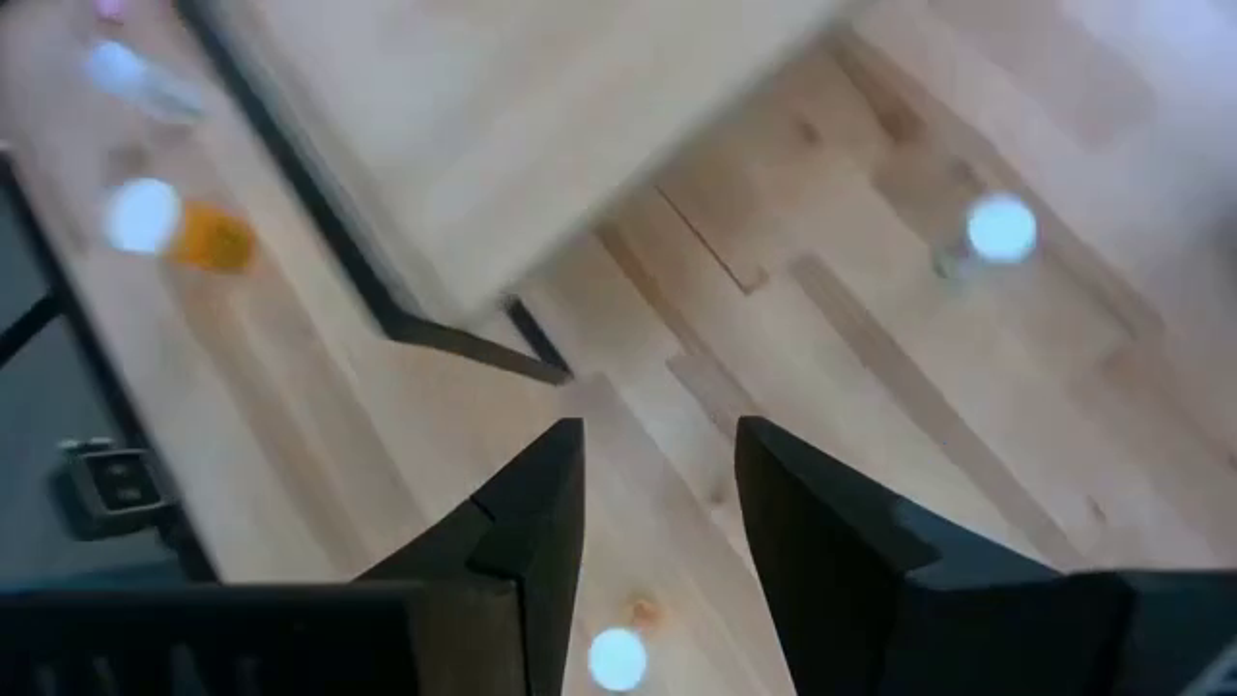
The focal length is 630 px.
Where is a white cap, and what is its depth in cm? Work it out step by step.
Position in the image: (143, 205)
Edges: (138, 253), (148, 178)
Apparent size = sqrt((148 - 138)**2 + (253 - 178)**2) = 76 px
True size ~ 4.5 cm
Distance from the camera = focal length * true size / apparent size = 630 * 4.5 / 76 = 37.3 cm
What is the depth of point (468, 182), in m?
0.226
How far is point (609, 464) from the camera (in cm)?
34.7
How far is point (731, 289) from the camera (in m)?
0.341
